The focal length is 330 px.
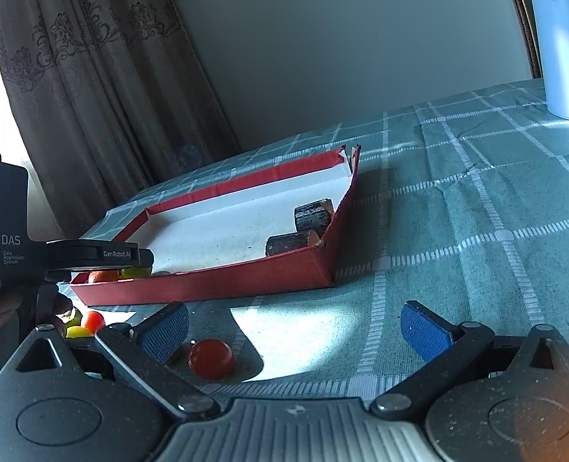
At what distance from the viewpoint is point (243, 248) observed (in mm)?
333

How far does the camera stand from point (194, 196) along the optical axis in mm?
460

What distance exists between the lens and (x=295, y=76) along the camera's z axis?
1.196m

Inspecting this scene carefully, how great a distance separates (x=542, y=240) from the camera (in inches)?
6.75

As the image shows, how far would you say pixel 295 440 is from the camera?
1.91 inches

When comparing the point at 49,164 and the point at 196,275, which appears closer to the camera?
the point at 196,275

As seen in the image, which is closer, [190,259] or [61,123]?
[190,259]

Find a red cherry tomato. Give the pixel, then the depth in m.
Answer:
[210, 358], 0.187 m

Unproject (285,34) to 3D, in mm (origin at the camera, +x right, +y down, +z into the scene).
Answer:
(-2, -732, 1111)

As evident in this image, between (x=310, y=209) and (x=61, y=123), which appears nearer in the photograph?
(x=310, y=209)

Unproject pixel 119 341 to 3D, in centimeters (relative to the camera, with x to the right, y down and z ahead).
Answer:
(-4.5, 3.0, 8.1)

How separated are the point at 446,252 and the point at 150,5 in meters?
1.498

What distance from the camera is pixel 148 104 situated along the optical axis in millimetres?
1102

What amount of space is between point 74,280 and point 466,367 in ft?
1.363

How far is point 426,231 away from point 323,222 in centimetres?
8.0

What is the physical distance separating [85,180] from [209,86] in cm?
68.6

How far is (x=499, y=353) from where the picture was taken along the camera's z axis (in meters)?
0.076

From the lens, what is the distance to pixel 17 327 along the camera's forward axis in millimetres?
156
